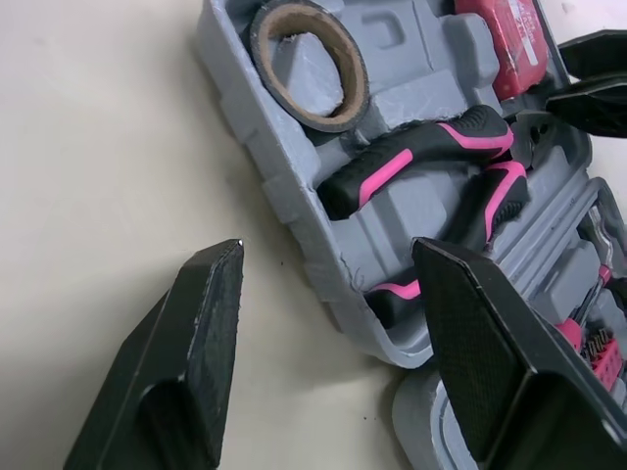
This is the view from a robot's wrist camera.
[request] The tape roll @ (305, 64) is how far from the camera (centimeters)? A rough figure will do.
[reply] 11 centimeters
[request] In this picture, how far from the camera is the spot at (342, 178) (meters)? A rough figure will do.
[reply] 0.11 meters
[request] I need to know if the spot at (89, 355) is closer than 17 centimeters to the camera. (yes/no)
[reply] yes
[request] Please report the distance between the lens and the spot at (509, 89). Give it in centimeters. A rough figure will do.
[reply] 17 centimeters
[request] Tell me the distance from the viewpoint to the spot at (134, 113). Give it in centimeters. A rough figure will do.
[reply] 10 centimeters
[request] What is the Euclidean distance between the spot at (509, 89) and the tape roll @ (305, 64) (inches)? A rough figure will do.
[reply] 4 inches
